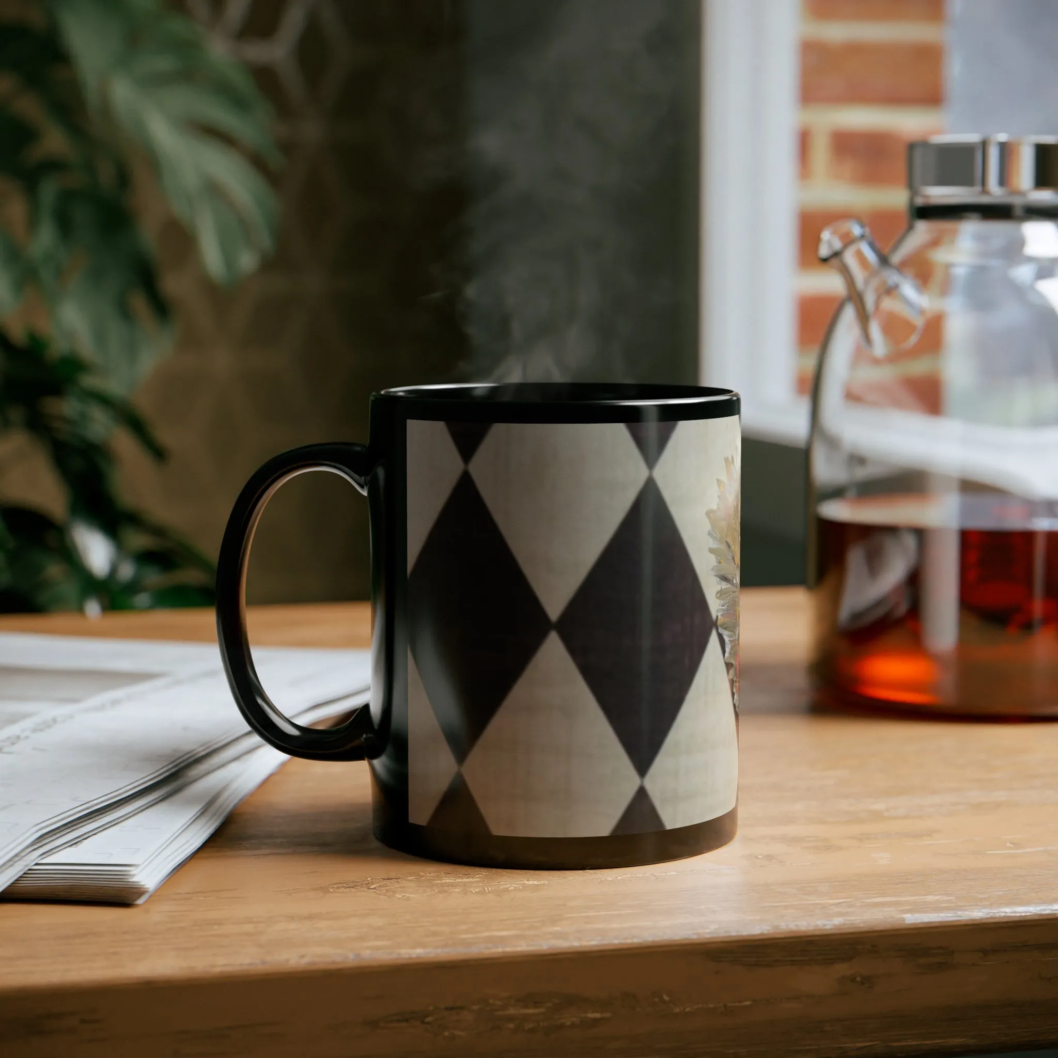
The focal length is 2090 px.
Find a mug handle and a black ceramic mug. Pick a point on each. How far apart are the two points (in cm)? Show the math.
Mug handle: pixel (236, 605), depth: about 47.7 cm
Black ceramic mug: pixel (534, 621), depth: about 44.9 cm
Offset across the image: about 6.8 cm
Depth offset = 47.7 - 44.9 = 2.8 cm
Distance = sqrt(offset across the image^2 + depth offset^2) = sqrt(6.8^2 + 2.8^2) = 7.4 cm
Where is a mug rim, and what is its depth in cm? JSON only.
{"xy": [562, 401], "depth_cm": 46.1}
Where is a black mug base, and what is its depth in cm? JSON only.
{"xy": [559, 845], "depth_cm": 45.1}
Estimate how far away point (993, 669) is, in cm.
58.1
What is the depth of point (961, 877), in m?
0.45
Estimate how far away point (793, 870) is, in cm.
45.8
